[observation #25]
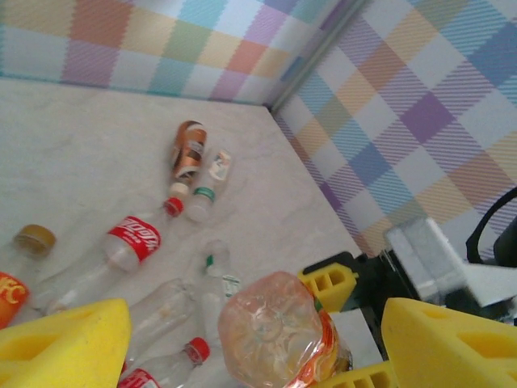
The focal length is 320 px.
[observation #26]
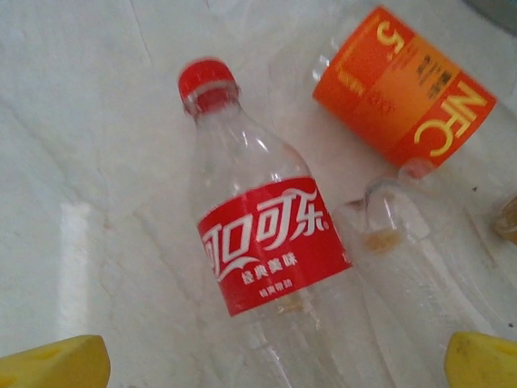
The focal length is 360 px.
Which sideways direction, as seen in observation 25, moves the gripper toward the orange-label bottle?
Left.
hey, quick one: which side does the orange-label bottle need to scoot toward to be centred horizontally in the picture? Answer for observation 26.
Left.
